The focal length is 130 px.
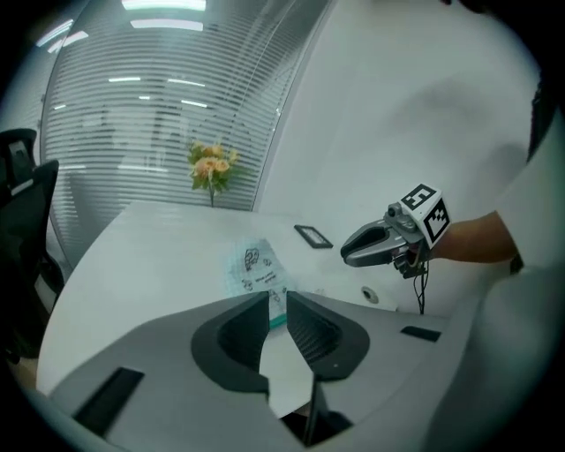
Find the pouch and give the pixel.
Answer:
[257, 270]

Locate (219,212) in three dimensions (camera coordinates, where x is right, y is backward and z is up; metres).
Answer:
(-0.256, -0.513, 0.057)

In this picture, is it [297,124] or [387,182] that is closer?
[387,182]

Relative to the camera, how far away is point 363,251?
7.76 inches

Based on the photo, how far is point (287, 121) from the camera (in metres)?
0.473

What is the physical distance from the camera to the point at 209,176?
13.94 inches

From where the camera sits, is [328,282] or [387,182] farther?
[387,182]

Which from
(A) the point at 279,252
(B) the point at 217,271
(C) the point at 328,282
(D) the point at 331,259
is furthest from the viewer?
(D) the point at 331,259

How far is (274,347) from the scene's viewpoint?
0.169 m

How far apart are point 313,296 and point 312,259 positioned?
0.356m

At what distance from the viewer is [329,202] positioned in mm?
637

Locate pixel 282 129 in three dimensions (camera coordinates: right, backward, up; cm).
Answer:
(0.0, -48.6, 40.8)

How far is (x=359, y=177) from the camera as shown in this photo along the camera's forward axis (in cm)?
50.3

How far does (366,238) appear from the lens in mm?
231

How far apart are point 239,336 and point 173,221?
1.447 ft

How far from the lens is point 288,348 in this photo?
0.567ft

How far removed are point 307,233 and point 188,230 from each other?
45.8cm

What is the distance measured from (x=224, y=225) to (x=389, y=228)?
463mm
